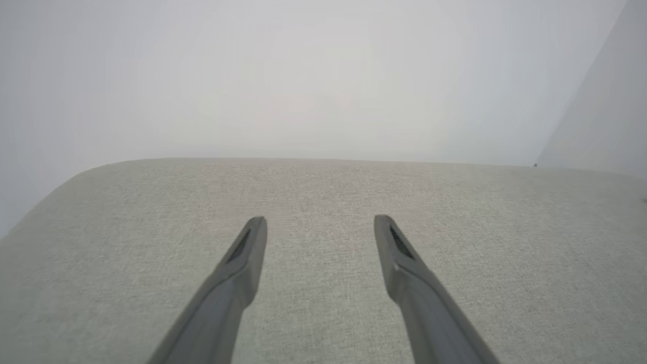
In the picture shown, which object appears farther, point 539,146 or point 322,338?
point 539,146

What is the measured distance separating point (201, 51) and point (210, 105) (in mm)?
98

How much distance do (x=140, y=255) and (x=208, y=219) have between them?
0.219 feet

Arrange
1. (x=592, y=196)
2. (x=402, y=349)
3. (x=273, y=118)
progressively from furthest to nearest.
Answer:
(x=273, y=118) → (x=592, y=196) → (x=402, y=349)

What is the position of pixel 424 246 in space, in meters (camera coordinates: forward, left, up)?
(0.269, -0.100, -0.065)

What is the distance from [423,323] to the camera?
2.51 inches

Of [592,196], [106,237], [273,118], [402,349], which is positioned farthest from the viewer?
[273,118]

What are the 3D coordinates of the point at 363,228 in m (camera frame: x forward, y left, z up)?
(0.286, -0.042, -0.049)

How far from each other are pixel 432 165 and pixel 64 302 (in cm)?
46.6

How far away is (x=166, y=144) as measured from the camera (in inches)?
21.74

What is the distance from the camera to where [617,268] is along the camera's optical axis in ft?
0.876

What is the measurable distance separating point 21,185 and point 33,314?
57.5cm

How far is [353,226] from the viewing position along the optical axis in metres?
0.286

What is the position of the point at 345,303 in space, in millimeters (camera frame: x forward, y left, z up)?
(214, -17, -96)

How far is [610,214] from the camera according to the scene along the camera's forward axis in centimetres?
35.7

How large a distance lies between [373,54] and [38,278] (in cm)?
55.7

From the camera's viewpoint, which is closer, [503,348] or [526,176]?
[503,348]

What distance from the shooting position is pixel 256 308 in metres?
0.206

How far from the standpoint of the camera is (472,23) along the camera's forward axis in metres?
0.506

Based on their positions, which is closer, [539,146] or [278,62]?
[278,62]

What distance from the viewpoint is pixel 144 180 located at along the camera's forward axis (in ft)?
1.150

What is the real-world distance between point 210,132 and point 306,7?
0.300 metres

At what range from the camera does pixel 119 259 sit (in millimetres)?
238
